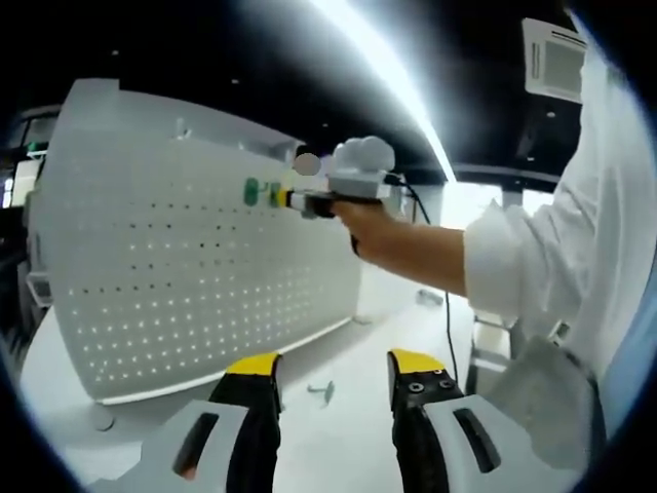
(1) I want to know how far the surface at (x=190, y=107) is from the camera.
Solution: Roughly 76.8 inches.
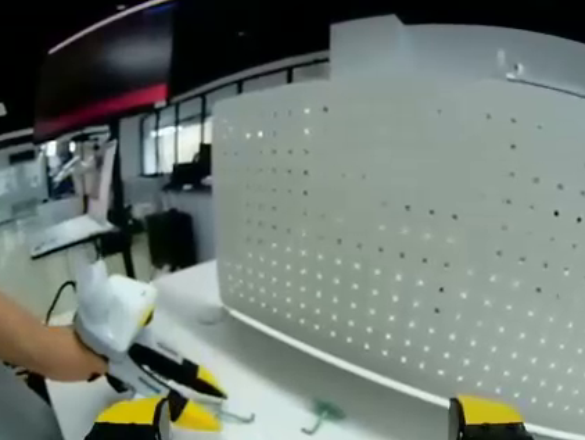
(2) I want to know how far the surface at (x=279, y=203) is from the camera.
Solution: Roughly 15.5 inches.
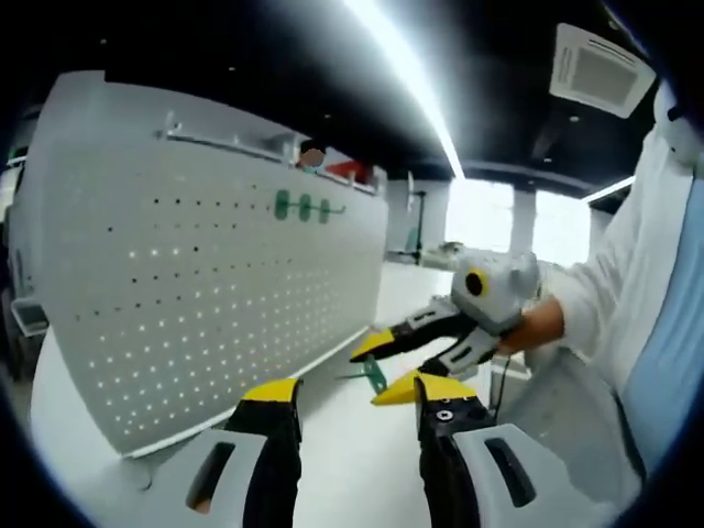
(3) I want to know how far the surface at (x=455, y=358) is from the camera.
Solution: Roughly 7.3 inches.
